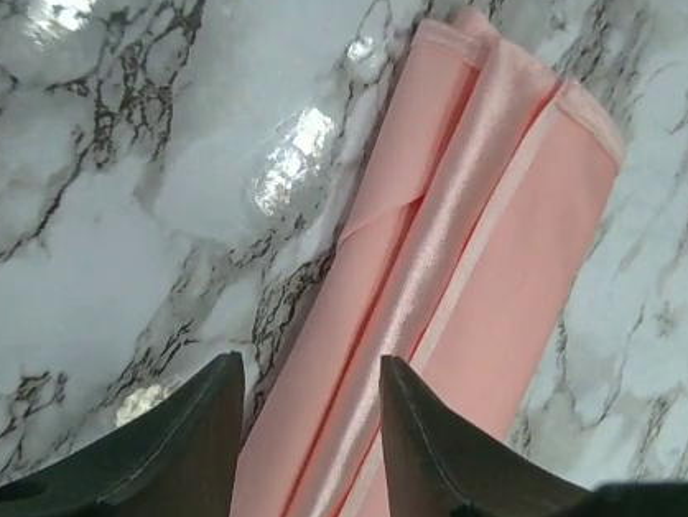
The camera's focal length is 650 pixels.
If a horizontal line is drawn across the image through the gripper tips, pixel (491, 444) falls below it.
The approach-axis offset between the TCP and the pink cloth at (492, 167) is 7.1 cm.
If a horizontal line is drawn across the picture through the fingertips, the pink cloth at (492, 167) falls above it.
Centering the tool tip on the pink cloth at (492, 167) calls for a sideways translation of 5.4 cm right.
